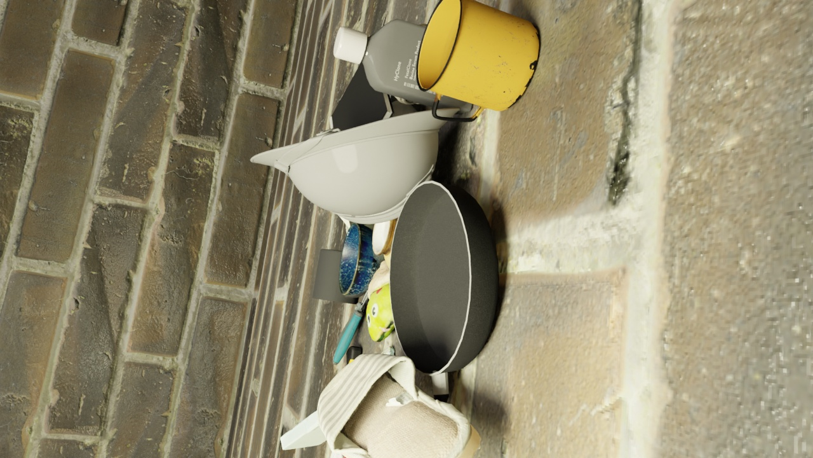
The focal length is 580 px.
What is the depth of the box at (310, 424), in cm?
83.0
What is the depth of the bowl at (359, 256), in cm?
91.7
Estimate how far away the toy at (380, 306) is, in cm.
83.0
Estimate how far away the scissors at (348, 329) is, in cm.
97.3
